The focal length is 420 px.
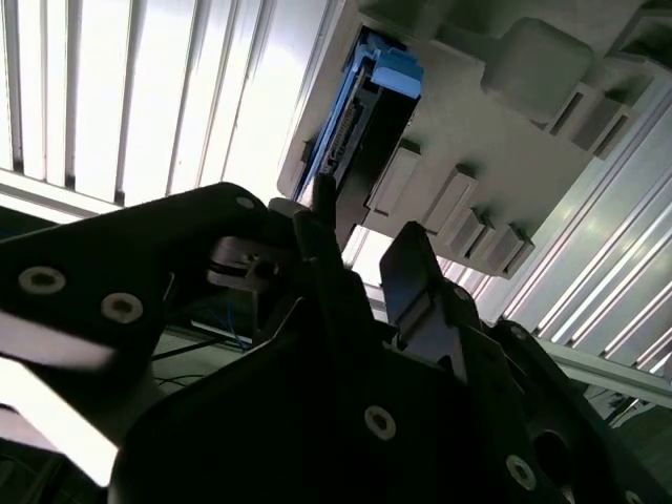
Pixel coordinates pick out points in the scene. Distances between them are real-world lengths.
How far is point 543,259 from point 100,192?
0.378m

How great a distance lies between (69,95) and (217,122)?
108 millimetres

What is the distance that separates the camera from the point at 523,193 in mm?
317

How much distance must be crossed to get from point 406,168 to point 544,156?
10.2 cm

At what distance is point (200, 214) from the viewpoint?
0.320ft

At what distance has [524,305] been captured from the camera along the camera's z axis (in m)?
0.383

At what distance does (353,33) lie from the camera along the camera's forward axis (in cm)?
26.3

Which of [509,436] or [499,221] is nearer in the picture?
[509,436]

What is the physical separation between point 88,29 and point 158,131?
2.98 inches

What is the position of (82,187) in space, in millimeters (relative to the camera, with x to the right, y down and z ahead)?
(-207, -51, 338)

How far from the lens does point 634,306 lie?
0.380 meters

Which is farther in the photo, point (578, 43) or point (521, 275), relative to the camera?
point (521, 275)

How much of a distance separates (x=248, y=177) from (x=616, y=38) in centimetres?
26.8

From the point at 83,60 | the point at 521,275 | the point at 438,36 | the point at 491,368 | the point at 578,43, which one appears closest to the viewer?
the point at 491,368

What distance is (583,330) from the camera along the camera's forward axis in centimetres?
39.7

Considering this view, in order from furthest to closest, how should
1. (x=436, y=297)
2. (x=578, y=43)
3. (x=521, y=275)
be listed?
(x=521, y=275), (x=578, y=43), (x=436, y=297)

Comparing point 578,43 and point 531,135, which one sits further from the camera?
point 531,135

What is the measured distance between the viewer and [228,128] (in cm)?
30.9

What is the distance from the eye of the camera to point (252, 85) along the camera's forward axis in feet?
0.957

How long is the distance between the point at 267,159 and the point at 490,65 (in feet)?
0.648

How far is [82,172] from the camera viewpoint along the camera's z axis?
1.086 ft

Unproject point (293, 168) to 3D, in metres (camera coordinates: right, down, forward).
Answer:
(-0.032, -0.062, 0.317)

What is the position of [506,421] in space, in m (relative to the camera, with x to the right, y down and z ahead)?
(0.032, 0.032, 0.076)
